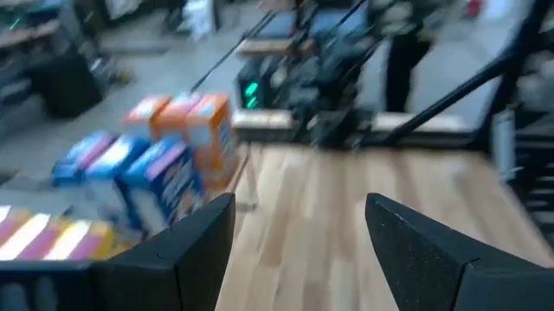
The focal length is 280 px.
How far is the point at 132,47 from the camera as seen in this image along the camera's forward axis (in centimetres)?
516.9

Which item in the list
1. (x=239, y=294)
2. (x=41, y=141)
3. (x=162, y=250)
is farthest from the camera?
(x=41, y=141)

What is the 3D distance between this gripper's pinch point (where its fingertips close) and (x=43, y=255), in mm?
211

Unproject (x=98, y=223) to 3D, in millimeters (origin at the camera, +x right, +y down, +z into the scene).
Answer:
(-224, 81, 344)

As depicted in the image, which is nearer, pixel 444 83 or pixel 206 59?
pixel 444 83

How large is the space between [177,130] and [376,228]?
348 mm

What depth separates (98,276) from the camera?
0.121 feet

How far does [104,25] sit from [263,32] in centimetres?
463.4

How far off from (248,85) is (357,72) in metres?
1.810

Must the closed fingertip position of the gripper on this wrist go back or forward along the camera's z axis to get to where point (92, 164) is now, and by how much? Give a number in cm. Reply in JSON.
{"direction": "forward", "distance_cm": 19.2}

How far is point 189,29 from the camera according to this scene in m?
5.489

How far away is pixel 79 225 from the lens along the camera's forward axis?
22.4 cm

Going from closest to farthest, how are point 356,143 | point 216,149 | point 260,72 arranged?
1. point 216,149
2. point 356,143
3. point 260,72

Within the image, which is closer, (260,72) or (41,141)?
(260,72)

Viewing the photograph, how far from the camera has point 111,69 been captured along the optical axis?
3.865 m

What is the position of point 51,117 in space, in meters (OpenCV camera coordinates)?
(-2.490, -0.449, 3.040)

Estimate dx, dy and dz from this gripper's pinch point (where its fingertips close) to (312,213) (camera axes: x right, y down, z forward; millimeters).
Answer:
(60, 96, 467)

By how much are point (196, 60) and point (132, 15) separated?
8.855 ft

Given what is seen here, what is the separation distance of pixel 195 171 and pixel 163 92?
3432 millimetres

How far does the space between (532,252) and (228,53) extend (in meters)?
4.578

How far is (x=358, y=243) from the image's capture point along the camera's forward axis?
0.510 metres

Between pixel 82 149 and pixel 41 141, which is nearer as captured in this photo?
pixel 82 149

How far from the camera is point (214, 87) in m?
3.409

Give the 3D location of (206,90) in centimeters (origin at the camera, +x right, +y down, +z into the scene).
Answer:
(-87.1, -81.6, 337.3)

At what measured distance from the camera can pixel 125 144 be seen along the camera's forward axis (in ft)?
1.075

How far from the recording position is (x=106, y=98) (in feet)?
11.056

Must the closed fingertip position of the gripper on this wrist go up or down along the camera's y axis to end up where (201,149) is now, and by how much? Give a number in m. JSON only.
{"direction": "up", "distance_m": 0.031}
